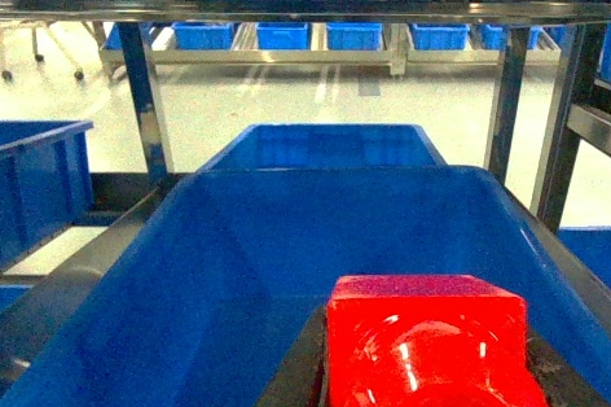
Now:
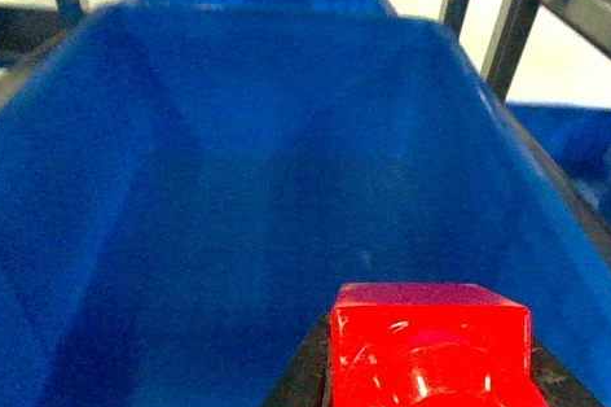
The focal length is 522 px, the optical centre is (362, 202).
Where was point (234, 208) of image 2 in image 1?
hidden
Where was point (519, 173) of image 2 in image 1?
[565, 311]
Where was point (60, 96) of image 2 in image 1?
[153, 257]
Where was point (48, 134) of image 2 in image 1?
[142, 291]
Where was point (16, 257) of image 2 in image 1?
[109, 405]
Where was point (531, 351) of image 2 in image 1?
on the gripper
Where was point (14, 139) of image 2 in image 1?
[117, 298]
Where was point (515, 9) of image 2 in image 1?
[557, 144]
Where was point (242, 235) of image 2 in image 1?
hidden
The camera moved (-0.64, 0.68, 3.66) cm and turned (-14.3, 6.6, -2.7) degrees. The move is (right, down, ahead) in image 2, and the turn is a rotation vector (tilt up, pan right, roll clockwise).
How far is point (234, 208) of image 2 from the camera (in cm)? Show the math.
Match in image 1: hidden, so can't triangulate
Estimated depth ≈ 52.3 cm
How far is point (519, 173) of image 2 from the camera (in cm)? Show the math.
Match in image 1: (565, 311)
Lens distortion: small
With the camera's turn undone = (565, 311) rotated by (14.3, -6.6, 2.7) degrees = (493, 185)
Disparity in x = 493 − 519 = -26 px
Pixels from centre = 493 − 362 = 131 px
Depth = (focal length × move right − pixels from centre × move ahead) / disparity = (522 × (-0.64) − 131 × 3.66) / (-26) = (-334.08 − 479.46) / (-26) = -813.54 / (-26) = 31.3 cm
